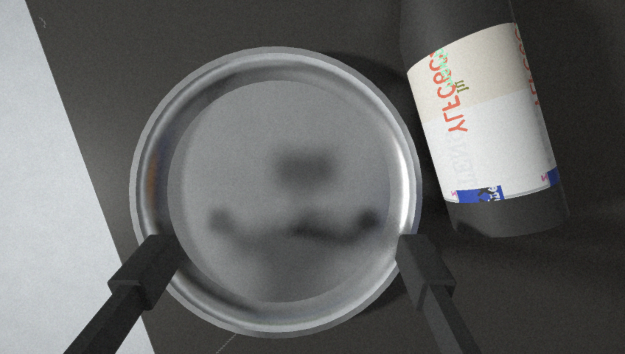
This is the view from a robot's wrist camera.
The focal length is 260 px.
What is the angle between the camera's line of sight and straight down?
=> Approximately 2°.
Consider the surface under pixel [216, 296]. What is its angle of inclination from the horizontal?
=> Approximately 29°.
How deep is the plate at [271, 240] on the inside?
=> Approximately 1.0 centimetres.
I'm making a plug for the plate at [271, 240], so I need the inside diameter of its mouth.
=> Approximately 13.4 centimetres.
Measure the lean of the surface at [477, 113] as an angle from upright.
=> Approximately 56°.
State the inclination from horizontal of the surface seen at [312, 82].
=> Approximately 21°.
